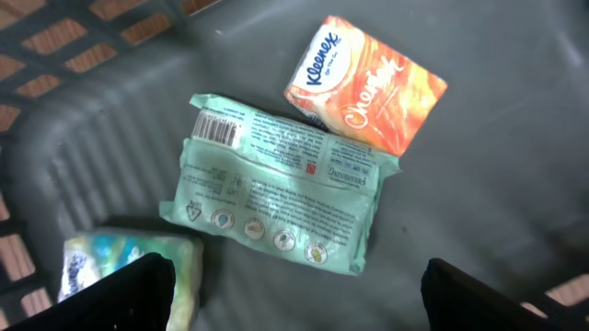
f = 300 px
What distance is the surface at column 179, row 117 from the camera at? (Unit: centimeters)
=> 18.8
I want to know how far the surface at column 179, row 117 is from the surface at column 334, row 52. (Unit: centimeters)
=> 10.2
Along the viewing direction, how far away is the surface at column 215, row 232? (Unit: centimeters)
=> 16.7
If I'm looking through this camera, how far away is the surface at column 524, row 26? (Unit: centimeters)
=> 18.2
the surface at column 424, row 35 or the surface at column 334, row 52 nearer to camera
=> surface at column 334, row 52
